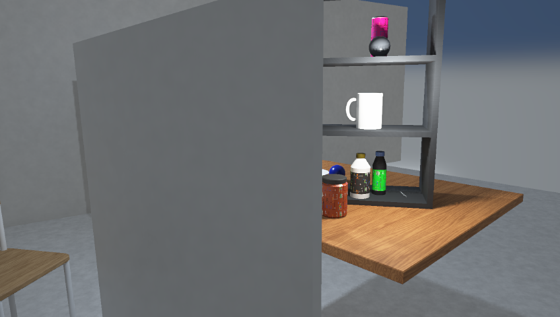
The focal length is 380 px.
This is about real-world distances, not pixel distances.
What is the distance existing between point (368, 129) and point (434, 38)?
0.332 m

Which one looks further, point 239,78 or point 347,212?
point 347,212

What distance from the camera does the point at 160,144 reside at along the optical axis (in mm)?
893

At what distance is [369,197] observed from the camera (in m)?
1.272

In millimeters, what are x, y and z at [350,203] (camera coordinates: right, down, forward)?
(232, 148, 1254)

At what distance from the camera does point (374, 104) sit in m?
1.240

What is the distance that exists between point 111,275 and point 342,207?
2.654 ft

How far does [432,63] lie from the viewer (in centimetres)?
116.9

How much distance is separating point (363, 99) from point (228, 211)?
702 mm

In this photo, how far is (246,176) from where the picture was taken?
0.667 metres

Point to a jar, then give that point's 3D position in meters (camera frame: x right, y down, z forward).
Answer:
(334, 196), at (0.157, 0.110, 1.110)

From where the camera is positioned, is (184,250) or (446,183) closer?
(184,250)

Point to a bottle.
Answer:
[379, 174]

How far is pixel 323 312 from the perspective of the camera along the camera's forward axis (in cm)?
223.5

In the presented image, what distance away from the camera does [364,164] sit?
4.103 feet

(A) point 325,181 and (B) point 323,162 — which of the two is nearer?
(A) point 325,181

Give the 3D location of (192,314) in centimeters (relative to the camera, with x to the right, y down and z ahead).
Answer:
(-20.3, 36.1, 89.3)

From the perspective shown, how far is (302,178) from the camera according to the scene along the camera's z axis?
56.8 centimetres

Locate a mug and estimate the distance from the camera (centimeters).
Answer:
[367,110], 124.5 centimeters

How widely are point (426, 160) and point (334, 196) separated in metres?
0.350
